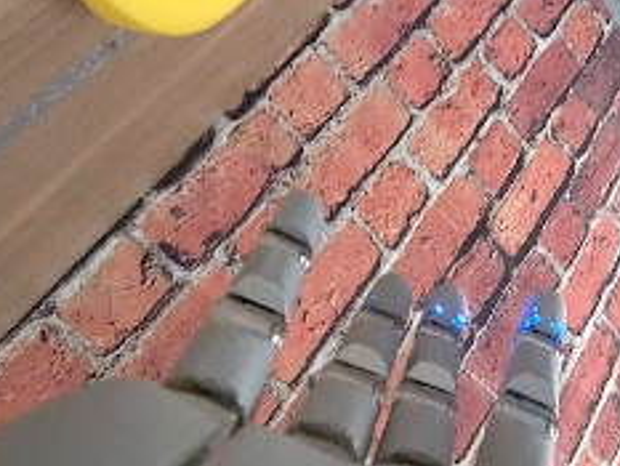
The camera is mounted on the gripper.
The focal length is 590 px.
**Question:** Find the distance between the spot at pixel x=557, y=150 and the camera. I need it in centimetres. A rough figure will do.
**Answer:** Approx. 80 centimetres.

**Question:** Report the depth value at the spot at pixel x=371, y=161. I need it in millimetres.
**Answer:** Approx. 705 millimetres.

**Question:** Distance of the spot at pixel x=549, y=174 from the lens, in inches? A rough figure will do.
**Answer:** Approx. 31 inches.

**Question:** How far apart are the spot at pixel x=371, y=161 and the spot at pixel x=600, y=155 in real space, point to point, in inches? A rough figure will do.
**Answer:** Approx. 15 inches.

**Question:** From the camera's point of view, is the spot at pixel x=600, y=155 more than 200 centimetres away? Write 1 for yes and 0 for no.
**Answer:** 0

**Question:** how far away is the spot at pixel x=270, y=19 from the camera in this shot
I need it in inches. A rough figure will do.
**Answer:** Approx. 23 inches.

